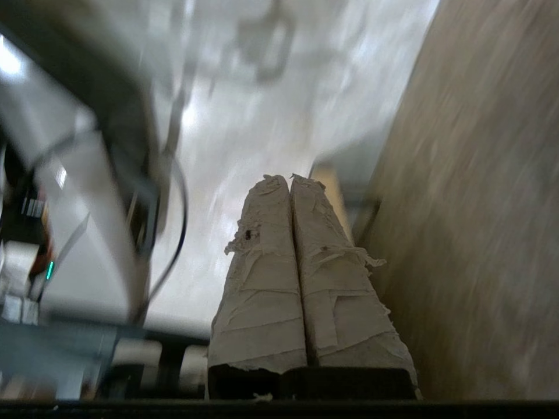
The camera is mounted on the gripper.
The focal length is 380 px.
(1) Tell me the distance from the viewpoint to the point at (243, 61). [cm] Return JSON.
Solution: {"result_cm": 55.2}
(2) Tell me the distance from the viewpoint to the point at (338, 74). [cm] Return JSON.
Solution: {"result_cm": 57.4}
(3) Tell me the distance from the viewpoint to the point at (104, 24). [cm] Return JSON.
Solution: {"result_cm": 50.4}
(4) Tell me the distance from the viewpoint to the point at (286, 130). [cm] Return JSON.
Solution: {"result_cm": 63.9}
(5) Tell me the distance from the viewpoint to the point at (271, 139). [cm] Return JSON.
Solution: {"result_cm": 65.3}
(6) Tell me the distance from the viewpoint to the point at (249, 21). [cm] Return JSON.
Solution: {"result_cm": 51.4}
